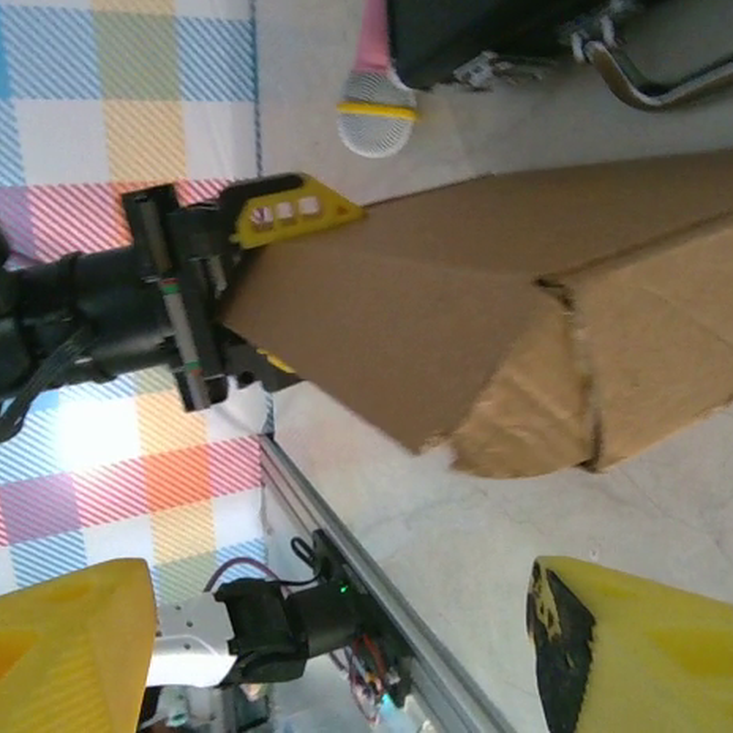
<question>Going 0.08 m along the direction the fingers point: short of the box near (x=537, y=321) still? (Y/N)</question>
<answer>N</answer>
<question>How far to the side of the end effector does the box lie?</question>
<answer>Right by 0.036 m</answer>
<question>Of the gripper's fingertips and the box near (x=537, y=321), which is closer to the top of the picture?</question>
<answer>The box near (x=537, y=321)</answer>
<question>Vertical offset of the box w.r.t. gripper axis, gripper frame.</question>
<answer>Up by 0.028 m</answer>
